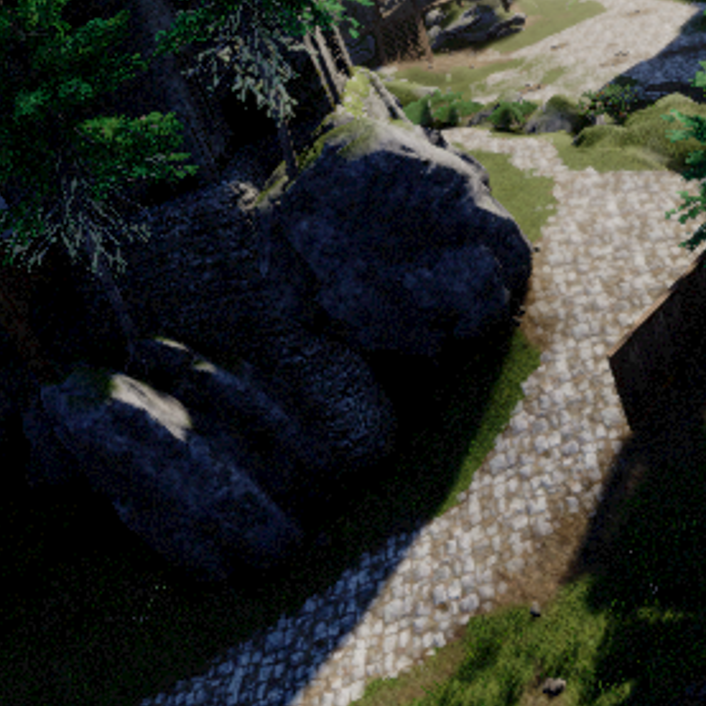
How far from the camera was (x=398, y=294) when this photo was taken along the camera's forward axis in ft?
65.2

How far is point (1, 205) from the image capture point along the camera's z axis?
31.3m

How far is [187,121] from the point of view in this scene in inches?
787

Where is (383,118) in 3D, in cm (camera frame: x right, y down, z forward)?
(106, -813, 2693)

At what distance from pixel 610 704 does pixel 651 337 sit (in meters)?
7.33

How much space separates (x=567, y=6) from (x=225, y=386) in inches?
1872

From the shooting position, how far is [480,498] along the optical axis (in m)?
19.2

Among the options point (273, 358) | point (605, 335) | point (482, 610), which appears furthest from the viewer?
point (273, 358)

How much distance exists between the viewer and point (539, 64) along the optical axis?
46.3 metres

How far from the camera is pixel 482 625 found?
17.0 m

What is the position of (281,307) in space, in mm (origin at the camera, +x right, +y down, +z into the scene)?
(-1751, -1273, 20219)

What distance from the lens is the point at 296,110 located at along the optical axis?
2262 cm

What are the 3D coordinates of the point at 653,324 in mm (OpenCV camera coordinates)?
(6658, -751, 18168)

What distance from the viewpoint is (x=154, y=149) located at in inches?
683

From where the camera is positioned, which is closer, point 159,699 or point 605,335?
point 159,699

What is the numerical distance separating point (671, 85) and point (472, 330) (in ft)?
72.5

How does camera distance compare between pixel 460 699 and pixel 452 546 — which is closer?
pixel 460 699

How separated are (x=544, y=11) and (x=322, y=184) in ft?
155

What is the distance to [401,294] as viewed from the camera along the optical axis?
19.9 m

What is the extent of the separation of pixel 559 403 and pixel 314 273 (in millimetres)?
6516

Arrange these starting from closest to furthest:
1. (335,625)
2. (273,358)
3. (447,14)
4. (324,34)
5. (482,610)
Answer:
(482,610)
(335,625)
(273,358)
(324,34)
(447,14)

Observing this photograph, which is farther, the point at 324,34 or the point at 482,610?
the point at 324,34

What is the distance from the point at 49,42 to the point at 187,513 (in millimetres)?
11116
